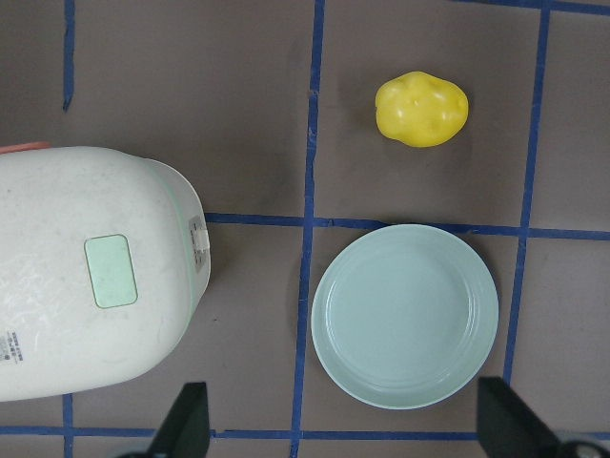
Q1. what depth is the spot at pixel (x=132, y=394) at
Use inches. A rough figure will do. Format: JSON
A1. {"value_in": 19}

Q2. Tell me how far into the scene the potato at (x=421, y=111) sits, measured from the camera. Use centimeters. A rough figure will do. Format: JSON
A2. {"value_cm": 42}

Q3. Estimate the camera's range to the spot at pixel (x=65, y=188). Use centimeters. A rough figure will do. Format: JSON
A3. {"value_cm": 27}

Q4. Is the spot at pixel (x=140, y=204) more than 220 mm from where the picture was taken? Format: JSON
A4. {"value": true}

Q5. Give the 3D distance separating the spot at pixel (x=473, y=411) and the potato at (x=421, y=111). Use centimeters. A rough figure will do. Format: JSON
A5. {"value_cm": 34}

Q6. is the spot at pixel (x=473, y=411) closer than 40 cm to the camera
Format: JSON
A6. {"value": false}

